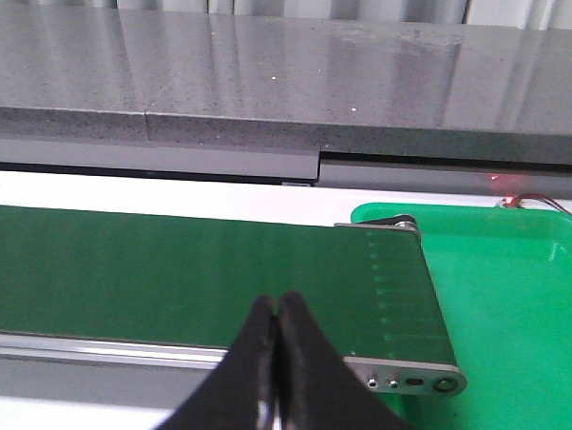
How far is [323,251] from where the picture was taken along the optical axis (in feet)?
1.332

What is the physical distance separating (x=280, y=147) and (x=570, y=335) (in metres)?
0.367

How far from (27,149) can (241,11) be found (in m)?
0.639

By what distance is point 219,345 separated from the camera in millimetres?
319

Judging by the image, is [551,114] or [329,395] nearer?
[329,395]

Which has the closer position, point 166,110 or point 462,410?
point 462,410

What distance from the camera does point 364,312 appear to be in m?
0.349

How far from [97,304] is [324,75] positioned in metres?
0.524

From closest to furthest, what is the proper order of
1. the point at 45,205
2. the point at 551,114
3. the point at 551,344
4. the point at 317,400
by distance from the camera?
the point at 317,400, the point at 551,344, the point at 45,205, the point at 551,114

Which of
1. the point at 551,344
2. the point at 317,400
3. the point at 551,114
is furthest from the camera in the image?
the point at 551,114

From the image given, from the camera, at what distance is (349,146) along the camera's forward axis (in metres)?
0.595

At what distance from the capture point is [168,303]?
0.348 metres

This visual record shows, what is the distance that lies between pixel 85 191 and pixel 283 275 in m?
0.348

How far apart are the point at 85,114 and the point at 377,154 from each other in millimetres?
373

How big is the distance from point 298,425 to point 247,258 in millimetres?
331

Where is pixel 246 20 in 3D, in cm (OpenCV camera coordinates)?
(-8.8, -43.3, 103.6)

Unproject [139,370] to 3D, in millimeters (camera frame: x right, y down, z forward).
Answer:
(-107, 112, 342)

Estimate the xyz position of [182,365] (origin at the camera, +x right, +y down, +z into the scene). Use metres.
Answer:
(-0.070, 0.102, 0.320)

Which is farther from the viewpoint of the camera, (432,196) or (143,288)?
(432,196)

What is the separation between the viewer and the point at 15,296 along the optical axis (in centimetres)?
34.7

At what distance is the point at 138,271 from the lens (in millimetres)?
376

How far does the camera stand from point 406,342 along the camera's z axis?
0.327 m

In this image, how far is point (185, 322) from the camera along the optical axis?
33.3 centimetres
